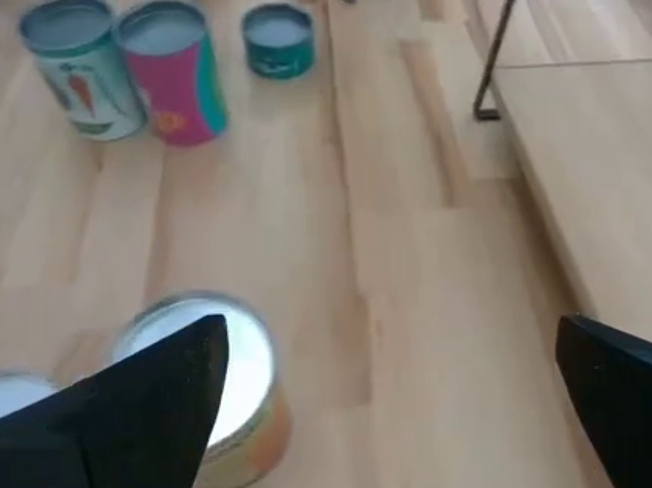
Q: Spin the picture a full turn in its own plane. Which side of the black leg at [482, 113] is the silver-topped can at [249, 437] on then, left or right?
A: Left.
Q: Does nudging the silver-topped can at [249, 437] on its right side, as the camera sees it, move it closer or farther, relative to the black leg at [482, 113]?
A: Farther.
Q: First claim: the silver-topped can at [249, 437] is not nearer the camera than the black leg at [482, 113]. Second claim: the black leg at [482, 113] is not nearer the camera than the silver-topped can at [249, 437]. Which is accurate, the second claim or the first claim?
A: The second claim.
